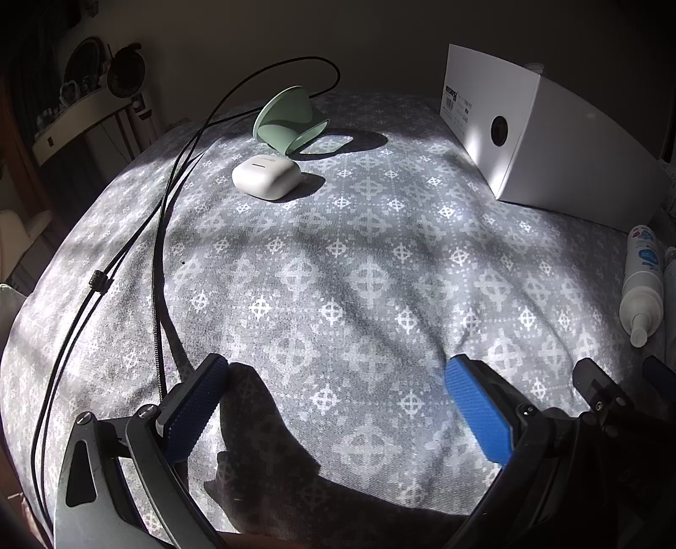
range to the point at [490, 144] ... 17.1 centimeters
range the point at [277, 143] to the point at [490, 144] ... 18.7 centimeters
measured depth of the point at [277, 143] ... 20.7 centimeters
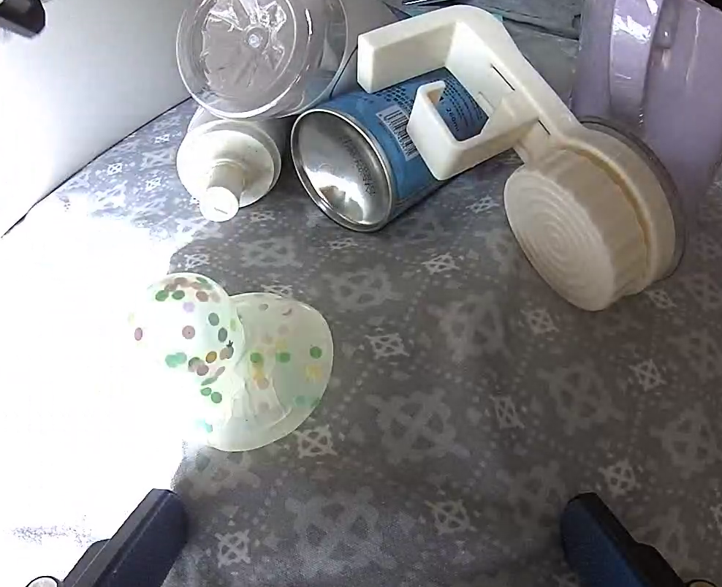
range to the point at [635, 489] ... 10.1 centimeters
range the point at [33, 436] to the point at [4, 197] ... 17.8 centimeters
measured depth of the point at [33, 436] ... 12.2 centimeters
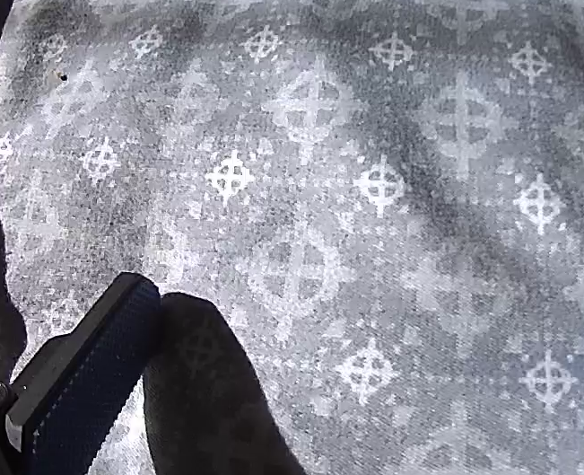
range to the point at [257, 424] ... 10.4 centimeters
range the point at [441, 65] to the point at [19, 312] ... 12.0 centimeters
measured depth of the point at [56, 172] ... 13.6 centimeters
